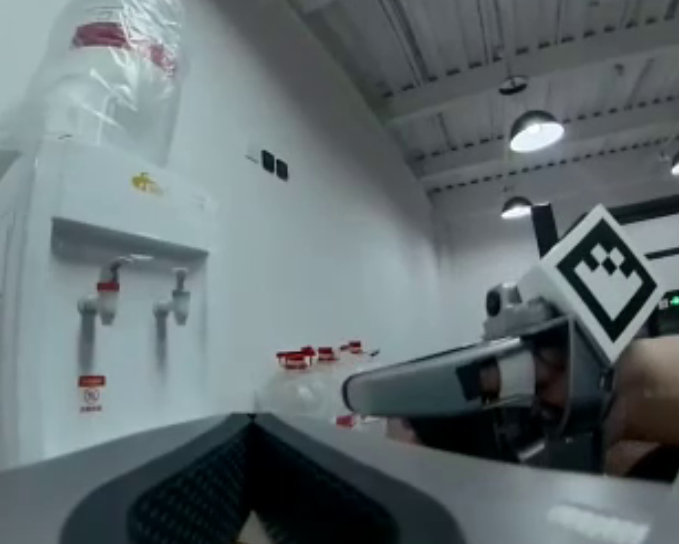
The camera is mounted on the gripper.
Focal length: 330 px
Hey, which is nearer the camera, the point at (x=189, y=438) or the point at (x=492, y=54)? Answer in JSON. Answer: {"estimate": "point at (x=189, y=438)"}
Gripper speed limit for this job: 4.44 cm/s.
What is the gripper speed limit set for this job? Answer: The gripper speed limit is 4.44 cm/s.
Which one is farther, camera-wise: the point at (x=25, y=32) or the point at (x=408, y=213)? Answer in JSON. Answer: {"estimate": "point at (x=408, y=213)"}
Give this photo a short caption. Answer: Gripper view beside a water dispenser
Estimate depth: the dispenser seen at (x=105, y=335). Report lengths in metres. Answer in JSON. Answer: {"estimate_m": 0.33}
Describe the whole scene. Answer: A white water dispenser with a plastic-wrapped bottle on top stands against a white wall on the left. Several clear bottles with red caps are grouped further back, and a hand-held device with a black and white square marker is on the right. Dome-shaped lamps hang from a high, ribbed ceiling, and part of a dark gripper fills the bottom edge.
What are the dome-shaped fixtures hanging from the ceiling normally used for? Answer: They are normally used to light the room.
